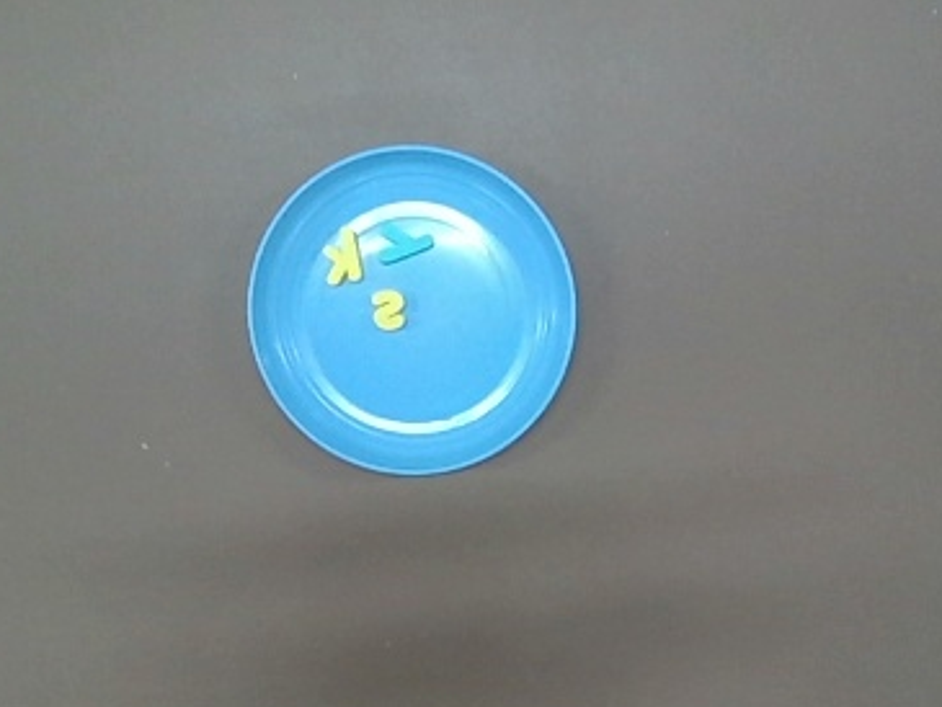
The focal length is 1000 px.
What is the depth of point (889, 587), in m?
0.682
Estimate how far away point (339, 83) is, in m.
0.602
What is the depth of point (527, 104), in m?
0.610
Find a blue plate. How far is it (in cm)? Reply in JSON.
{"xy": [414, 298], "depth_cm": 62.2}
